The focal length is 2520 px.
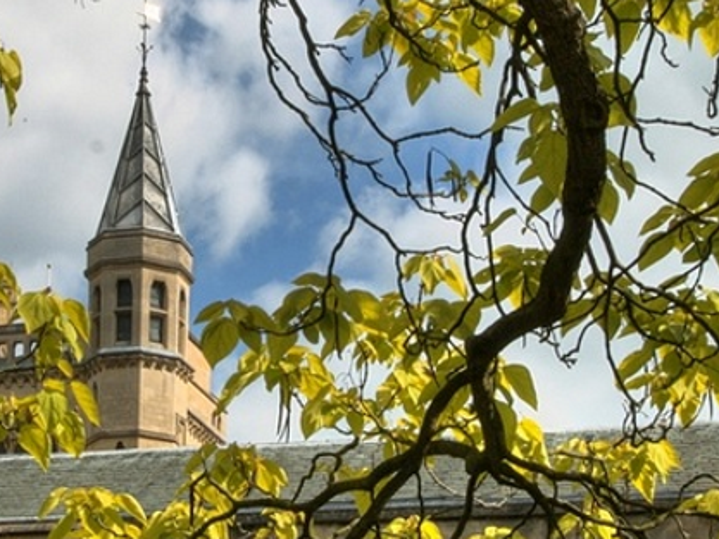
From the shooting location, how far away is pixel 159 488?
28.0 m

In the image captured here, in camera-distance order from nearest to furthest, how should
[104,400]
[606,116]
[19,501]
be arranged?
[606,116], [19,501], [104,400]

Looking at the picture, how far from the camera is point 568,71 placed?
3.80m

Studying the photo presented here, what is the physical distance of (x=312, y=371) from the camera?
652 centimetres

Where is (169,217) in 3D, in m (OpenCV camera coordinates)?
(-4.06, -1.11, 54.02)

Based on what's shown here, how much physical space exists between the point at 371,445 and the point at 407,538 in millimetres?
18244

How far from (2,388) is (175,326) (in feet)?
18.5

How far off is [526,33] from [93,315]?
50.6 metres

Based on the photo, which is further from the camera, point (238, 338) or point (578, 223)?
point (238, 338)

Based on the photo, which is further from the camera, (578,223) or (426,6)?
(426,6)

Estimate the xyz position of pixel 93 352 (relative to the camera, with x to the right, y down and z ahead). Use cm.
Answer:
(-577, 180, 5487)

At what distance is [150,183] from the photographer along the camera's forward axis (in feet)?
176

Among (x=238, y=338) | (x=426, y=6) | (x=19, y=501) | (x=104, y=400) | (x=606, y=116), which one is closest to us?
(x=606, y=116)

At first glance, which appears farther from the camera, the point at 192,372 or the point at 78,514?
the point at 192,372

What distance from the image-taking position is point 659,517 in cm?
489

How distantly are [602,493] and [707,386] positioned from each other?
2.35 ft

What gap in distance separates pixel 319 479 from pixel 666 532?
16.6ft

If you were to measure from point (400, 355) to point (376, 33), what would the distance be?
1.36 m

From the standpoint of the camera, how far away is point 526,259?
5217 millimetres

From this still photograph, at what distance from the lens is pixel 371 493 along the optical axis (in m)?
4.93

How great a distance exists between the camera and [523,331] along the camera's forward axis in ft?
13.2

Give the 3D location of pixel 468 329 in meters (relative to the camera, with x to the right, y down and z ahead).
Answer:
(0.22, 0.12, 5.03)

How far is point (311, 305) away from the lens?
4758mm
